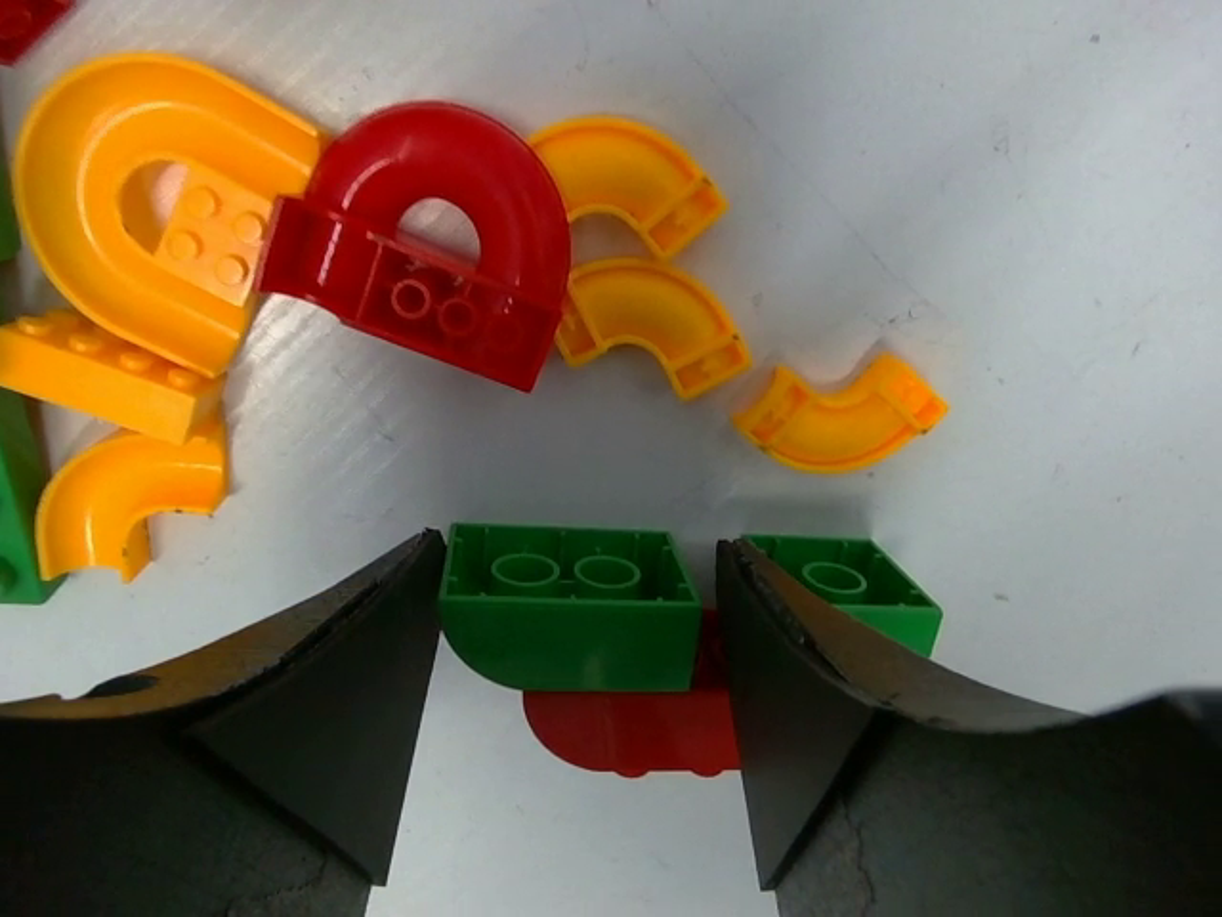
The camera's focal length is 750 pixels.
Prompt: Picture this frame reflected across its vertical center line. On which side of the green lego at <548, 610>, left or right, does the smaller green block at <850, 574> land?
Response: Left

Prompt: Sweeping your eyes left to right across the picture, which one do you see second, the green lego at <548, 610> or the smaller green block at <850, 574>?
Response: The smaller green block

